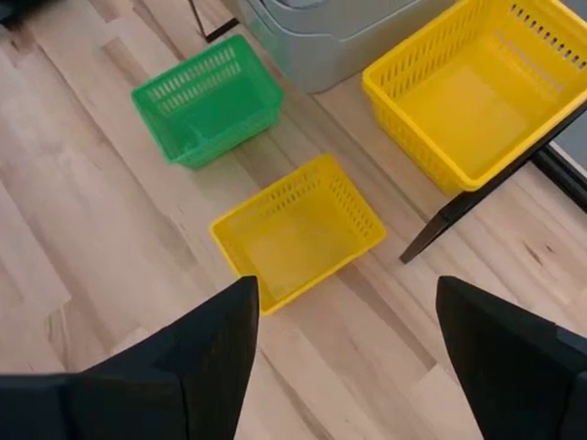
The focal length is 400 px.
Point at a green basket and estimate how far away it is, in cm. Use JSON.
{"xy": [209, 103], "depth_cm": 52.0}
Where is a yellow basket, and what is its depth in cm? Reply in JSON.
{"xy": [483, 80], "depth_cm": 34.4}
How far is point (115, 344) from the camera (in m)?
0.442
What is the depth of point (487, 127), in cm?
32.9
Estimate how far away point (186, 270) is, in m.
0.463
